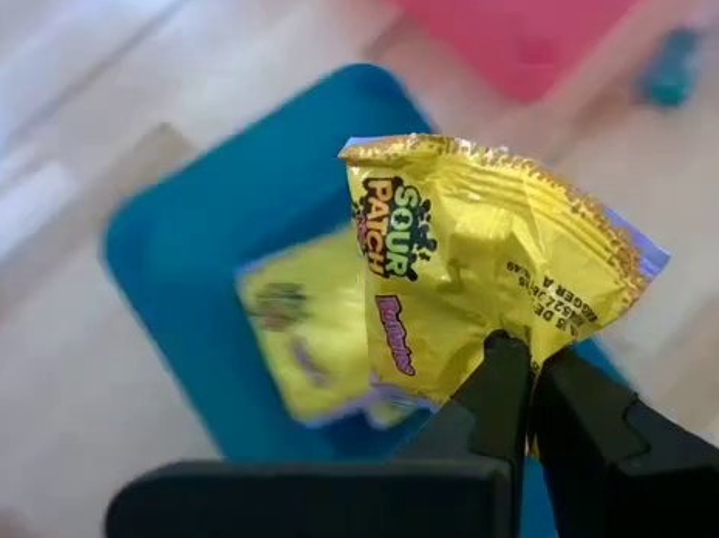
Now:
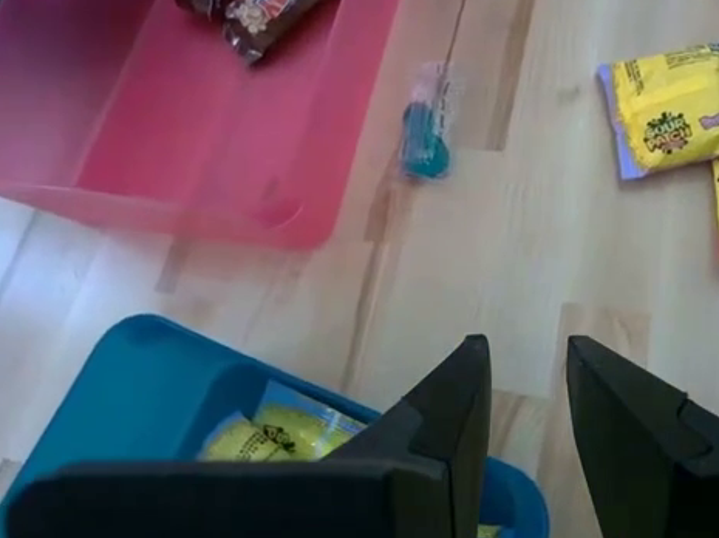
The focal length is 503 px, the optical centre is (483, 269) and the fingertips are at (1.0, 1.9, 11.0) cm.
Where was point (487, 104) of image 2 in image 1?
out of view
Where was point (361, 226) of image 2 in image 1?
[572, 110]
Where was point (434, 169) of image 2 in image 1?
[668, 98]
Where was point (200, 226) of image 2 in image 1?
[435, 15]
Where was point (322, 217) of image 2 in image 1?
[550, 80]
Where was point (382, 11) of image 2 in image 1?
out of view
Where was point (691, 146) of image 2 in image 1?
out of view
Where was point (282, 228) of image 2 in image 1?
[527, 69]
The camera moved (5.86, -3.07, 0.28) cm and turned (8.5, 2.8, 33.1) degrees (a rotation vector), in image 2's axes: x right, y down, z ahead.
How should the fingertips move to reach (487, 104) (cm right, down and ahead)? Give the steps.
In image 1: out of view, so can't triangulate
Depth by eye ≈ 29.0 cm
Right of the camera = (x − centre x) × depth / focal length = (487 − 483) × 29.0 / 503 = 0.2 cm
Down from the camera = (y − centre y) × depth / focal length = (104 − 269) × 29.0 / 503 = -9.5 cm
Offset = (right, down, depth) − fingertips = (0.2, -9.5, 29.0) − (1.0, 1.9, 11.0) = (-0.8, -11.4, 18.0) cm
Would closing now pinch that exact spot? no
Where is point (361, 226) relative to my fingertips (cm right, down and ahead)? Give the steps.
In image 1: (572, 110)
Lens distortion: small
Without the rotation = (572, 110) rotated by (-8.5, -2.8, -33.1) degrees = (469, 171)
Disparity in x = 469 − 361 = 108 px
Pixels from centre = 469 − 483 = -14 px
Depth = (focal length × move right − pixels from centre × move ahead) / disparity = (503 × 5.86 − (-14) × 0.28) / 108 = (2947.58 − (-3.92)) / 108 = 2951.5 / 108 = 27.3 cm
Right of the camera = (x − centre x) × depth / focal length = (361 − 483) × 27.3 / 503 = -6.6 cm
Down from the camera = (y − centre y) × depth / focal length = (226 − 269) × 27.3 / 503 = -2.3 cm
Offset = (right, down, depth) − fingertips = (-6.6, -2.3, 27.3) − (1.0, 1.9, 11.0) = (-7.6, -4.2, 16.3) cm
Would closing now pinch that exact spot? no
